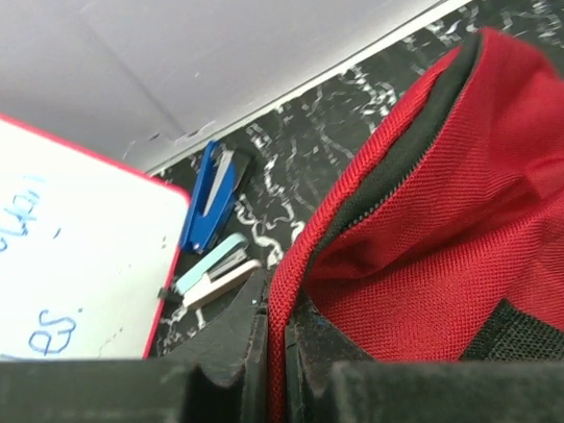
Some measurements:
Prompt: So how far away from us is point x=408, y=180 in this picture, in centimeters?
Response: around 12.7 centimeters

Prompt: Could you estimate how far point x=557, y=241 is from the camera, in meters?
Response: around 0.153 meters

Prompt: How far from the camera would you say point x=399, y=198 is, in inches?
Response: around 5.0 inches

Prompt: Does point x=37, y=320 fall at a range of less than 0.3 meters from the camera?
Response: no

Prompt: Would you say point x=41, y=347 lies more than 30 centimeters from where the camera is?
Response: yes

